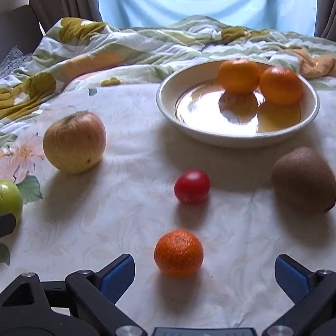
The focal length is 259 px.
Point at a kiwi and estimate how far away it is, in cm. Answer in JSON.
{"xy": [303, 179], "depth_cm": 20.1}
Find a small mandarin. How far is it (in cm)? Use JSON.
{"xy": [178, 253], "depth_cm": 17.4}
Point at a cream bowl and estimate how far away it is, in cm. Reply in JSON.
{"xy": [269, 136], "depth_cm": 23.2}
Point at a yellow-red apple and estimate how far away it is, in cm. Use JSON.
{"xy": [74, 142], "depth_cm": 22.9}
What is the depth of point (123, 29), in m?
1.027
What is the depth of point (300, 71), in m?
0.729
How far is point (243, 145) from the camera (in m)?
0.250
